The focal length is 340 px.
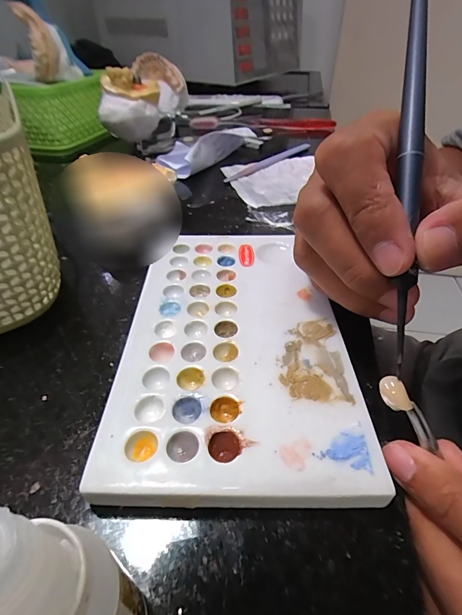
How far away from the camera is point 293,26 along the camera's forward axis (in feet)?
2.651

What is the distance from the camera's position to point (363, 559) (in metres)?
0.098

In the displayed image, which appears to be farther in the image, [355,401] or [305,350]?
[305,350]

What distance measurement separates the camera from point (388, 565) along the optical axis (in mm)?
97

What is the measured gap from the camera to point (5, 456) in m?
0.121

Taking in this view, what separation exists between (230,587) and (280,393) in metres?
0.059

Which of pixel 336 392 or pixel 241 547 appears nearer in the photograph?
pixel 241 547

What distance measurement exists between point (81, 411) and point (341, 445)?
0.319ft

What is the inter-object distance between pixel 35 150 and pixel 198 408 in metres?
0.385

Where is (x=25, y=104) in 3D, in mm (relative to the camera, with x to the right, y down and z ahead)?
(-207, -205, 346)

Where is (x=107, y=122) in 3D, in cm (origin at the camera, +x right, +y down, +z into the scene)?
(-11.7, -17.6, 32.5)

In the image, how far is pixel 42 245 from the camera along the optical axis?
156mm

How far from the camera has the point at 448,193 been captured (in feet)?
0.450

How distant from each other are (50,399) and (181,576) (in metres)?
0.083

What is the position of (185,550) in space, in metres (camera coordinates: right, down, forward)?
(-0.013, 0.070, 0.099)

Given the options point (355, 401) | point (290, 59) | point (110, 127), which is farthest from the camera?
point (290, 59)

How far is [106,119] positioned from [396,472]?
1.166 feet

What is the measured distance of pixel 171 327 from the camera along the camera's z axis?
15.7 cm

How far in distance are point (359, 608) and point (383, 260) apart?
0.324ft

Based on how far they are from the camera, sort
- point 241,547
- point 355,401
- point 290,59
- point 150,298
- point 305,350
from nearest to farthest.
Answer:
point 241,547 → point 355,401 → point 305,350 → point 150,298 → point 290,59

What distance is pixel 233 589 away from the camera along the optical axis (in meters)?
0.093

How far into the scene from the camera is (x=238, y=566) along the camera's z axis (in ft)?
0.318

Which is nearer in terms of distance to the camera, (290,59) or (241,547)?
(241,547)
